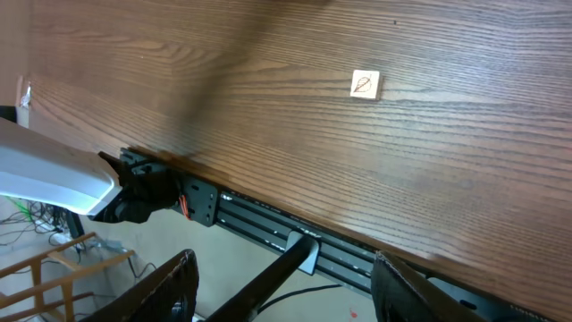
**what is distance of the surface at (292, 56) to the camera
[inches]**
~15.8 inches.

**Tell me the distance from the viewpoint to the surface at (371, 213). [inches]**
~14.6 inches.

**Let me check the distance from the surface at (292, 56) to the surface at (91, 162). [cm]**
~28.3 centimetres.

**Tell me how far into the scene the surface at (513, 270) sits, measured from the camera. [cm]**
~30.7 centimetres.

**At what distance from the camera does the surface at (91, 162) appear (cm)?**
~32.8 centimetres.

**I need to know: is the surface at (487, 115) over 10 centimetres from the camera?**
Yes.

